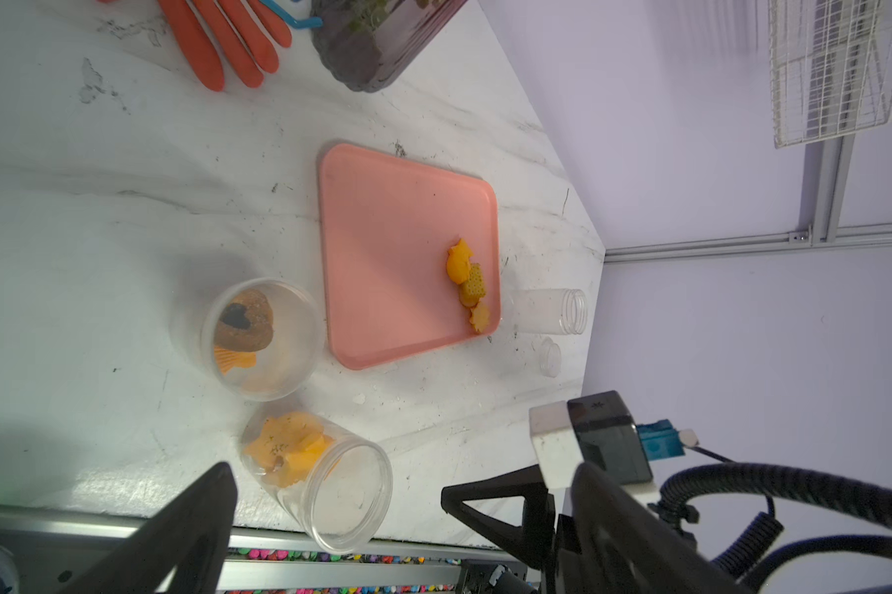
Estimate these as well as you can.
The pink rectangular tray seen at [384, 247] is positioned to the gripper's left.
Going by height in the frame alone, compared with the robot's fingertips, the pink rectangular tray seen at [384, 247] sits higher.
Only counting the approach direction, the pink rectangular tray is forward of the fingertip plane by 12.1 inches.
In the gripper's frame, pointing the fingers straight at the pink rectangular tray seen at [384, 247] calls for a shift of 1.1 inches left and 1.7 inches down.
